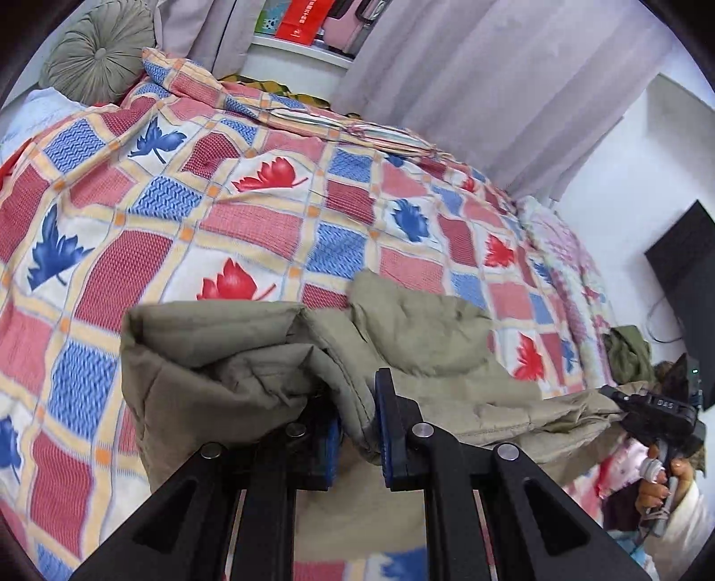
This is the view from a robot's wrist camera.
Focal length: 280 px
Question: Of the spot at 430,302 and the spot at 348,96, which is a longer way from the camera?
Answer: the spot at 348,96

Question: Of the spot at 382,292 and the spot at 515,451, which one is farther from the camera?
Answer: the spot at 382,292

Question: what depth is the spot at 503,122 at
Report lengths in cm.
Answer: 73.1 cm

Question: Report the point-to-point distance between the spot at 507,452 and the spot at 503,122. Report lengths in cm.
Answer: 107.5 cm

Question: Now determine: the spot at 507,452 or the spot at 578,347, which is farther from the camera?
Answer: the spot at 578,347

